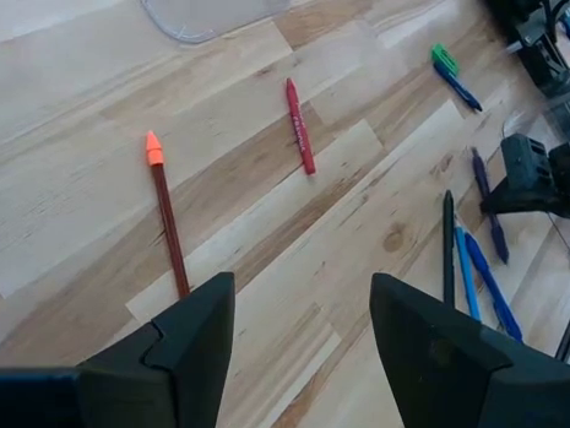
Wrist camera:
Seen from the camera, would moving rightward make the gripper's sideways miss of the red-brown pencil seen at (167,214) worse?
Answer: yes
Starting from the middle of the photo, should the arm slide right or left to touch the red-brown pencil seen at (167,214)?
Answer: left
